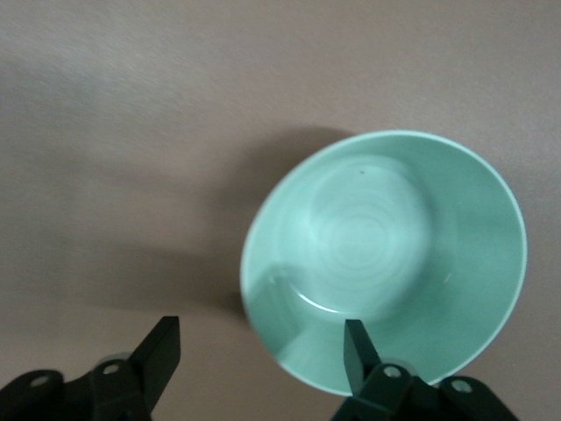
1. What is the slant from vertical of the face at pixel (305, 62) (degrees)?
90
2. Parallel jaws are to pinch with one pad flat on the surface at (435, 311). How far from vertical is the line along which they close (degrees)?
73
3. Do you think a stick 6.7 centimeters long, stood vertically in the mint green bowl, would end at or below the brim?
nope
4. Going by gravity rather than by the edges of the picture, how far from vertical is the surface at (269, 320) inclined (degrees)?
16
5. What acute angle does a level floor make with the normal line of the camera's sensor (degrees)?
76
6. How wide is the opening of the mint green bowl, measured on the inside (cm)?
11.6
